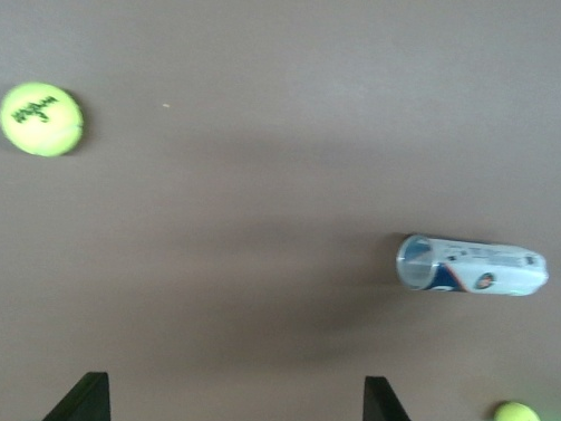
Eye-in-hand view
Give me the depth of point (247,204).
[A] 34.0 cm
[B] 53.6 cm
[B] 53.6 cm

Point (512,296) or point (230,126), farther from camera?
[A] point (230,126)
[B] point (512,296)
[B] point (512,296)

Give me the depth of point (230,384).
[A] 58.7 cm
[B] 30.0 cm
[A] 58.7 cm

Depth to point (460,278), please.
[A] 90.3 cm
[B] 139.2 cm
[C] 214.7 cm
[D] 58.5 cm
[D] 58.5 cm

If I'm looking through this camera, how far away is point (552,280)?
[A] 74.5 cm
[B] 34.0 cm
[A] 74.5 cm

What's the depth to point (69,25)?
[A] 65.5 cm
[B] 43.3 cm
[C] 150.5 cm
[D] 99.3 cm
[B] 43.3 cm

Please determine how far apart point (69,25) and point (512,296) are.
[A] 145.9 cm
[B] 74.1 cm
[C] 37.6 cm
[B] 74.1 cm

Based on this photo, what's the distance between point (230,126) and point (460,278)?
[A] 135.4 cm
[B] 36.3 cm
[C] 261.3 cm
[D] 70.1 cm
[B] 36.3 cm

